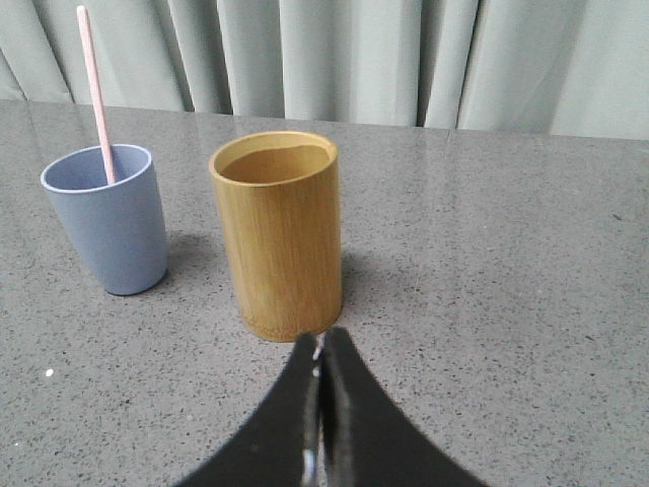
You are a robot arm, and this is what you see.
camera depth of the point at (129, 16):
69.8 cm
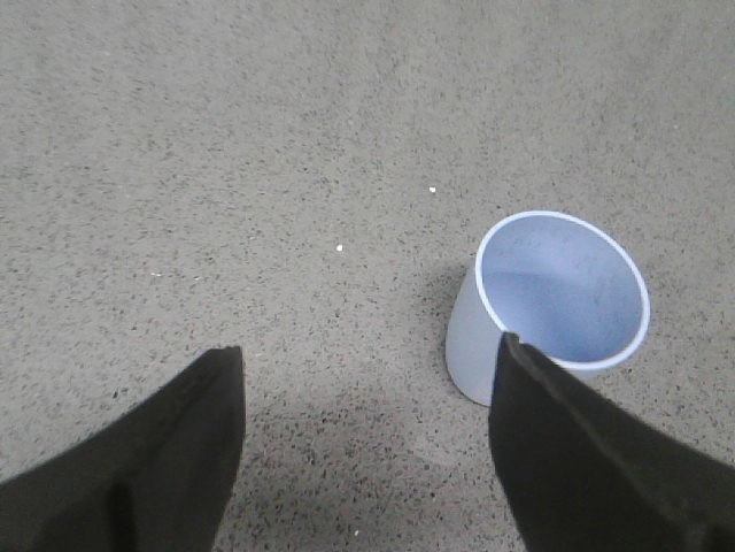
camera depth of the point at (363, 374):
32.7 cm
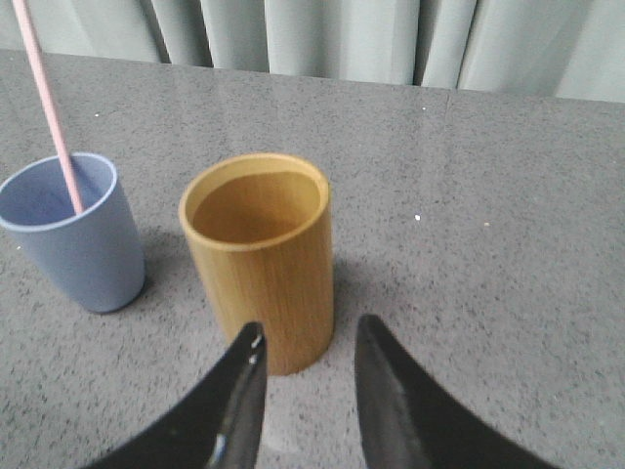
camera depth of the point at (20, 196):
32.3 cm
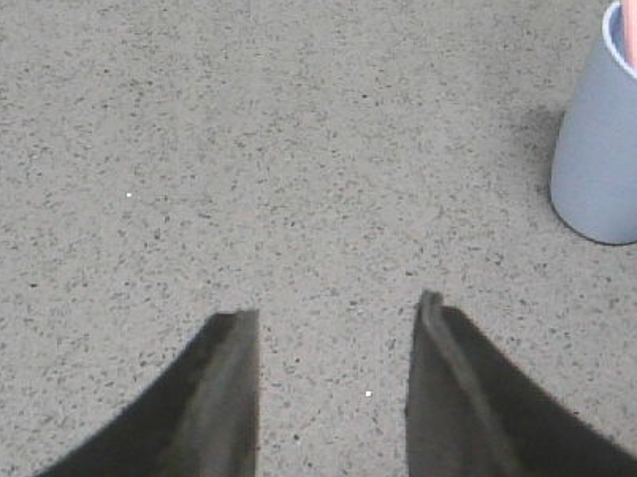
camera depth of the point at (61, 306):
33.3 cm
